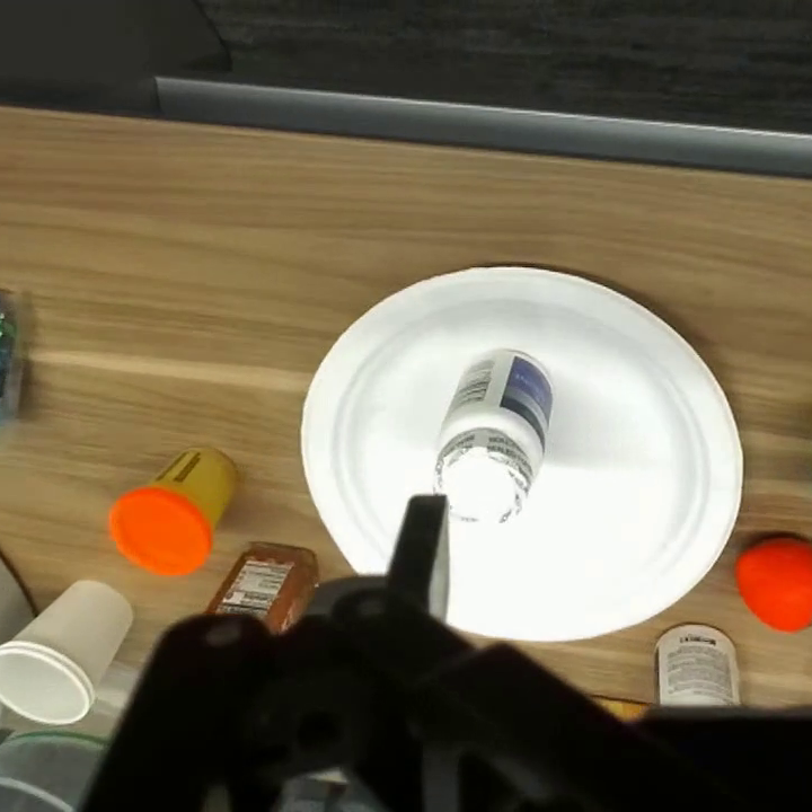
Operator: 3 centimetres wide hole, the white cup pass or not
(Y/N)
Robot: N.
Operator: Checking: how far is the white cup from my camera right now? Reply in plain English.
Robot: 47.0 centimetres, roughly.
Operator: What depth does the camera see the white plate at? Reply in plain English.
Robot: It's roughly 42.1 centimetres from the lens.
